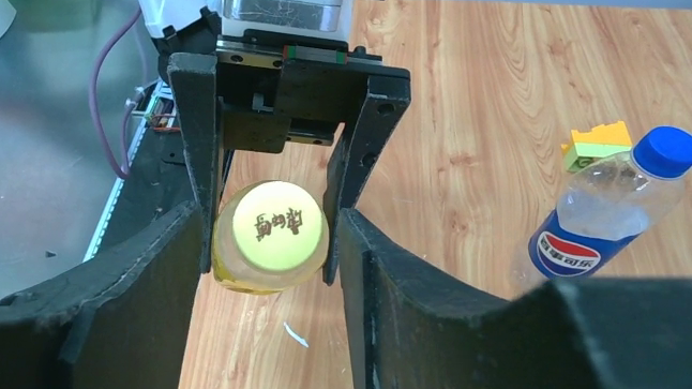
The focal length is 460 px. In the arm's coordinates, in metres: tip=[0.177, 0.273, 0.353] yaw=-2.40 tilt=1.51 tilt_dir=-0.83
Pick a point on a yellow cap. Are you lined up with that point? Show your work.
Yellow cap: pixel (276, 221)
Spot straight below the gripper: (268, 214)
Offset right in the image: about 0.003 m
Offset up in the image: about -0.003 m
Image right, in the arm's axes = (cos(yaw), sin(yaw)) = (cos(-2.40), sin(-2.40)) = (-0.737, -0.675)
Image up, in the arm's axes = (-sin(yaw), cos(yaw)) = (0.675, -0.737)
Move = offset right * image right + offset up * image up = 0.003 * (-0.737, -0.675) + (-0.003) * (0.675, -0.737) = (-0.004, 0.000) m
New position = tip + move = (0.177, 0.273) + (-0.004, 0.000) = (0.173, 0.273) m
Length of the move = sqrt((-0.004)^2 + 0.000^2) = 0.004 m
Lined up (within 0.02 m)? 0.004 < 0.02, so yes
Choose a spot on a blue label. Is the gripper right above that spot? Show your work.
Blue label: pixel (567, 253)
Spot straight below the gripper: (268, 214)
Offset right in the image: about 0.227 m
Offset up in the image: about 0.084 m (as if seen from straight overhead; perspective puts the point's pixel below the landing spot)
Image right, in the arm's axes = (cos(yaw), sin(yaw)) = (cos(-2.40), sin(-2.40)) = (-0.737, -0.675)
Image up, in the arm's axes = (-sin(yaw), cos(yaw)) = (0.675, -0.737)
Move = offset right * image right + offset up * image up = 0.227 * (-0.737, -0.675) + 0.084 * (0.675, -0.737) = (-0.111, -0.215) m
New position = tip + move = (0.177, 0.273) + (-0.111, -0.215) = (0.066, 0.058) m
Length of the move = sqrt((-0.111)^2 + (-0.215)^2) = 0.242 m
Lined up (within 0.02 m)? 0.242 >= 0.02, so no
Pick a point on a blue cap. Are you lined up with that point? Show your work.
Blue cap: pixel (667, 148)
Spot straight below the gripper: (268, 214)
Offset right in the image: about 0.241 m
Offset up in the image: about 0.099 m
Image right, in the arm's axes = (cos(yaw), sin(yaw)) = (cos(-2.40), sin(-2.40)) = (-0.737, -0.675)
Image up, in the arm's axes = (-sin(yaw), cos(yaw)) = (0.675, -0.737)
Move = offset right * image right + offset up * image up = 0.241 * (-0.737, -0.675) + 0.099 * (0.675, -0.737) = (-0.111, -0.236) m
New position = tip + move = (0.177, 0.273) + (-0.111, -0.236) = (0.066, 0.037) m
Length of the move = sqrt((-0.111)^2 + (-0.236)^2) = 0.261 m
Lined up (within 0.02 m)? 0.261 >= 0.02, so no
